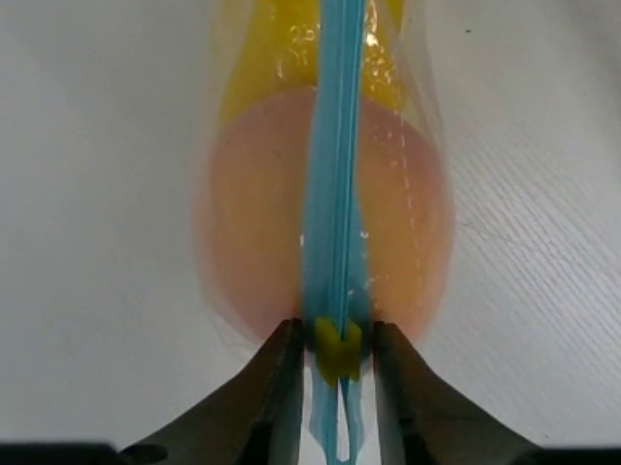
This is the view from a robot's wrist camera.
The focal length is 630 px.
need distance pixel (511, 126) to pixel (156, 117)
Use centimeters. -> 15.9 centimeters.
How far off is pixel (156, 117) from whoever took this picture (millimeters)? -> 292 millimeters.
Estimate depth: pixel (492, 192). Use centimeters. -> 27.8 centimeters.
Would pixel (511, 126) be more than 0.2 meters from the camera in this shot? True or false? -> True.
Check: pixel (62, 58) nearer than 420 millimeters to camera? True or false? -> True.
